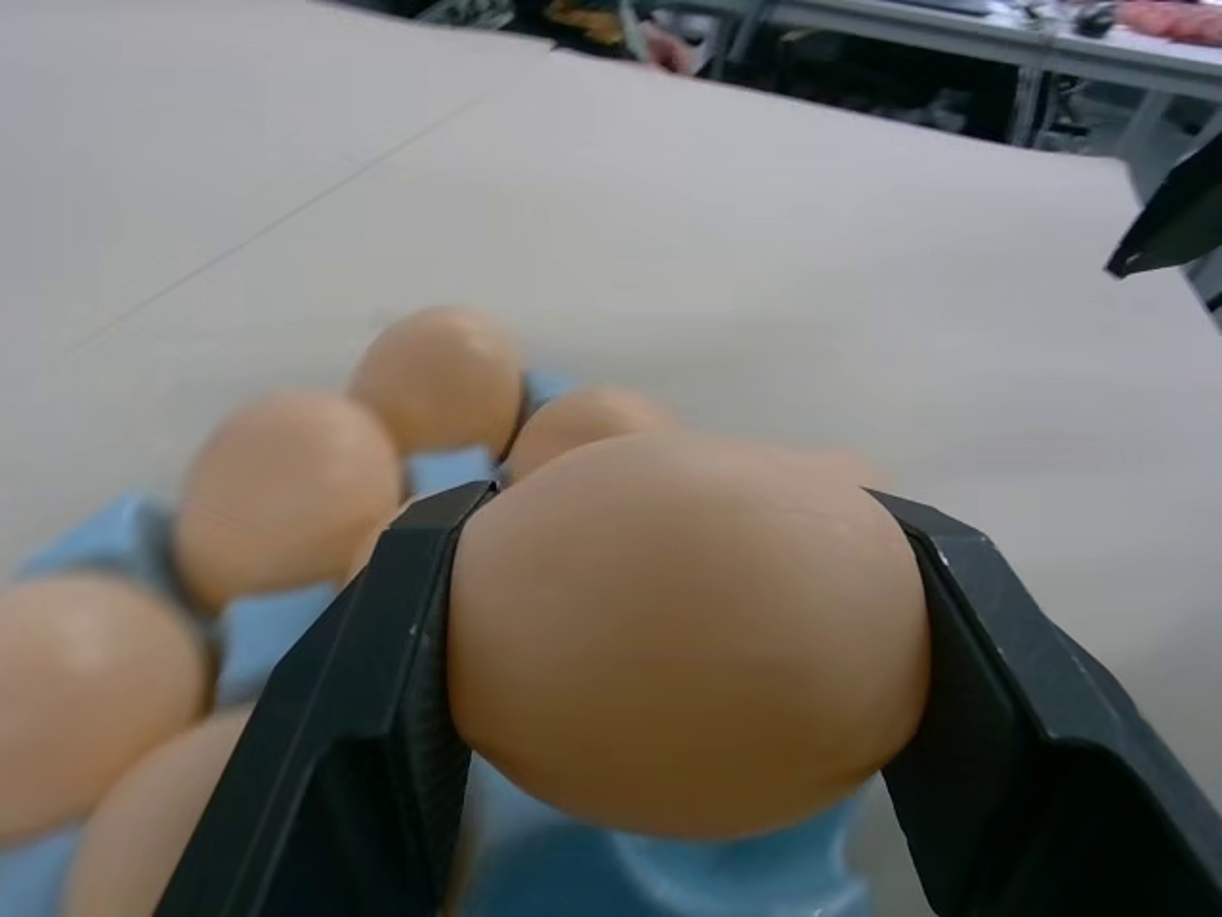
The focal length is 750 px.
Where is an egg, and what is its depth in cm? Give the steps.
Position in the image: (690, 625)
Edge pixels: (449, 635), (928, 635)
Apparent size = 928 − 449 = 479 px
Actual size ≈ 4.5 cm
Depth = focal length × actual size ÷ apparent size = 750 × 4.5 ÷ 479 = 7.0 cm
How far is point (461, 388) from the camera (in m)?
0.181
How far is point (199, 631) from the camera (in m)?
0.134
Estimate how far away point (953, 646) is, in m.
0.067
